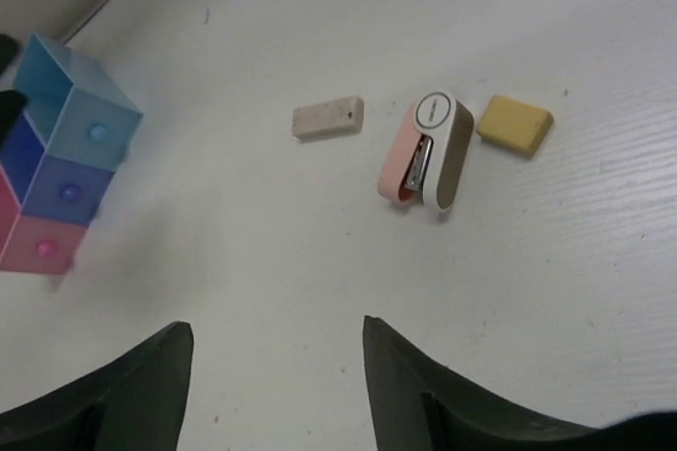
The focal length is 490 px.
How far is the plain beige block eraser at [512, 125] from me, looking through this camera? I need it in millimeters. approx. 253 mm
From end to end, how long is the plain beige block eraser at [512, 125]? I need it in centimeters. approx. 3.4 cm
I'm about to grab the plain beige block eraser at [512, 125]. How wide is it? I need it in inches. approx. 0.9 in
